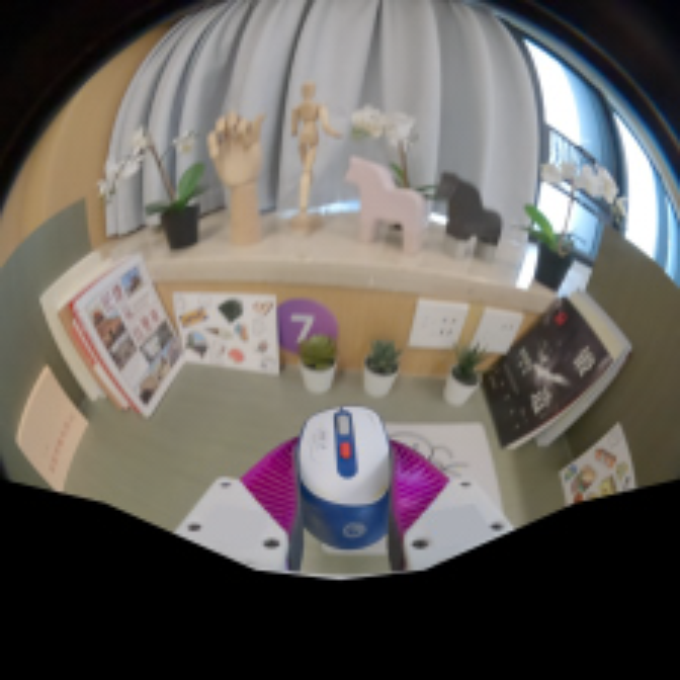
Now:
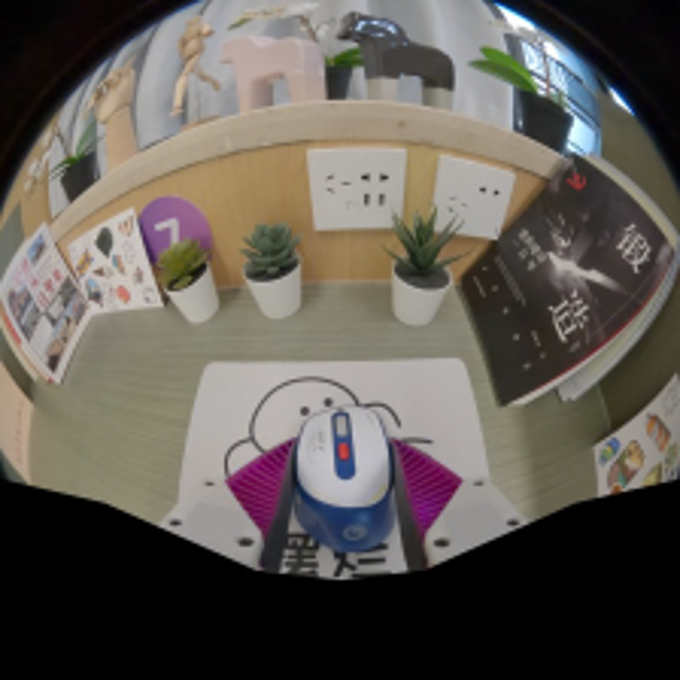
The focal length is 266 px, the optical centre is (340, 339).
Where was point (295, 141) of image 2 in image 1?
[412, 292]
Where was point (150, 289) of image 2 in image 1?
[270, 360]
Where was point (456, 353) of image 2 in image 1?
[478, 420]
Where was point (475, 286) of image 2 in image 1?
[490, 382]
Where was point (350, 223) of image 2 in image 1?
[428, 343]
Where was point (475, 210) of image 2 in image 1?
[497, 338]
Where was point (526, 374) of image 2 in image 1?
[516, 431]
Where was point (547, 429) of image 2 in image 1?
[529, 461]
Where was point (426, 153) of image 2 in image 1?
[478, 307]
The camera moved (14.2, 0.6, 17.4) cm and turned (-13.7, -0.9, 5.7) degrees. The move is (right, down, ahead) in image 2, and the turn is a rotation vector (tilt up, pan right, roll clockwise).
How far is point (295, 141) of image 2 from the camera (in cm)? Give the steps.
In image 1: (412, 292)
Lens distortion: too large to triangulate
Estimated depth ≈ 18.5 cm
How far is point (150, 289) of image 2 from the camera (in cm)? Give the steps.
In image 1: (270, 360)
Lens distortion: too large to triangulate
Estimated depth ≈ 29.3 cm
